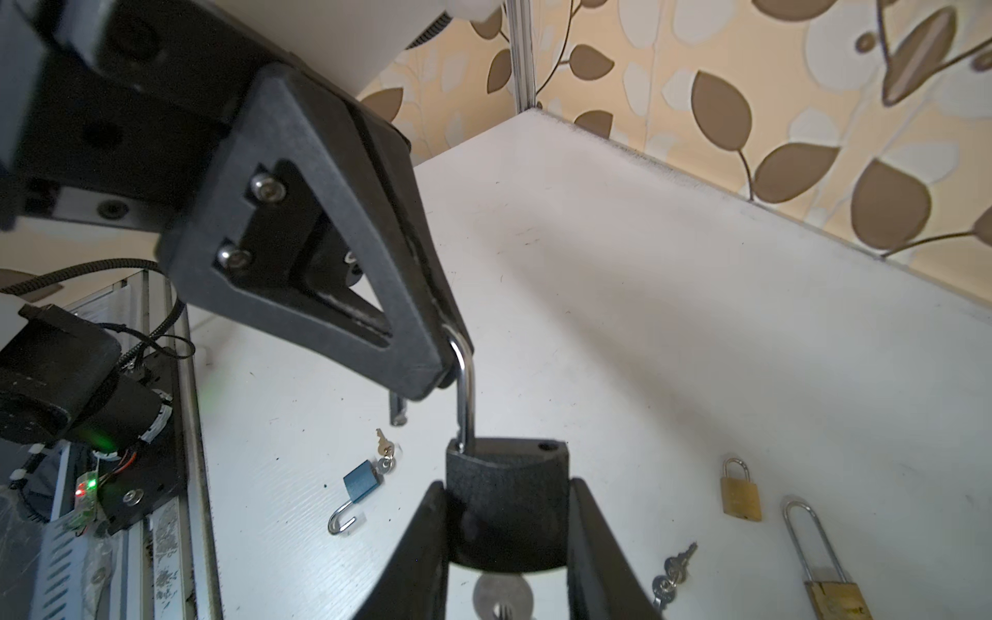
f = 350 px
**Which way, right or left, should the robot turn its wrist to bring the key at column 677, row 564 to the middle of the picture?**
Right.

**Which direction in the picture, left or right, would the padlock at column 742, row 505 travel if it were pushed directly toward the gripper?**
Left.

